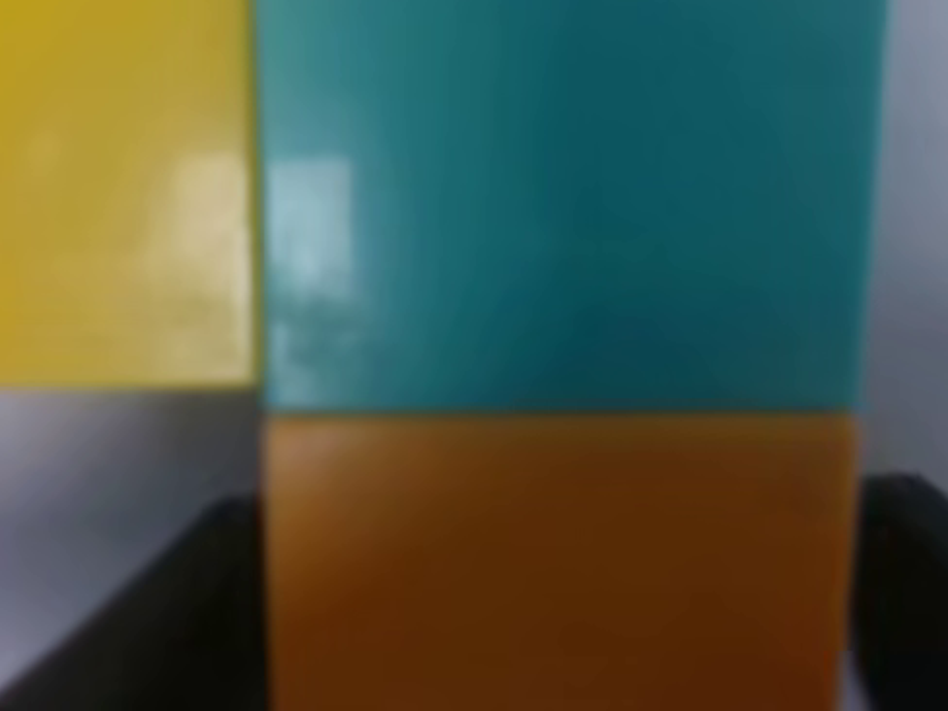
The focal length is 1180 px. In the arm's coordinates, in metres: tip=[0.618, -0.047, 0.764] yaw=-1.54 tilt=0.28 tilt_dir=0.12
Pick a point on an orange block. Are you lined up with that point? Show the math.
Orange block: pixel (562, 558)
Spot straight below the gripper: (541, 542)
Error right in the picture ≈ 0.000 m
Error up in the picture ≈ 0.008 m
Picture right, in the arm's axes = (cos(yaw), sin(yaw)) = (cos(-1.54), sin(-1.54)) = (0.031, -1.000)
Picture up, in the arm's axes = (-sin(yaw), cos(yaw)) = (1.000, 0.031)
Move = error right · picture right + error up · picture up = 0.000 · (0.031, -1.000) + 0.008 · (1.000, 0.031) = (0.008, 0.000) m
New position = tip + move = (0.618, -0.047) + (0.008, 0.000) = (0.626, -0.047) m
Length of the move = √(0.008² + 0.000²) = 0.008 m
Lined up (within 0.02 m)? 0.008 < 0.02, so yes
